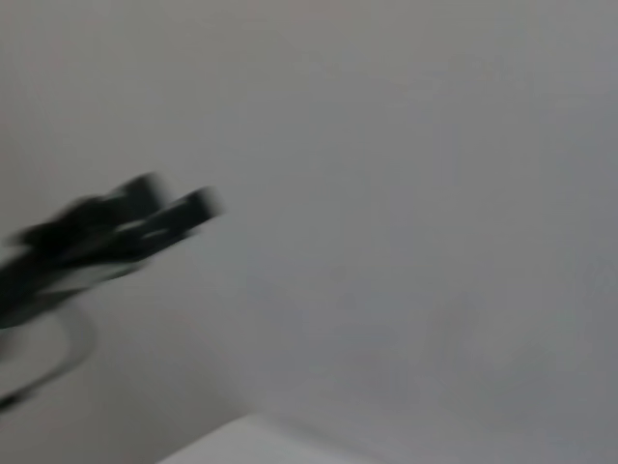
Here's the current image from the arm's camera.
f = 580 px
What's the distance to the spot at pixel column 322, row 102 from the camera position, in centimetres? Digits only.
49.4

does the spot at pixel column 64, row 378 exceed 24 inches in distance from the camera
Yes.

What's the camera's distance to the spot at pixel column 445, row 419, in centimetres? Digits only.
53.7

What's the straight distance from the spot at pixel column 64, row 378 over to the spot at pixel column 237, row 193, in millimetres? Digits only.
655

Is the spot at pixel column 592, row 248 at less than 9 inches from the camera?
No.

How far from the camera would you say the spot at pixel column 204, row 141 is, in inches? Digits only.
25.2

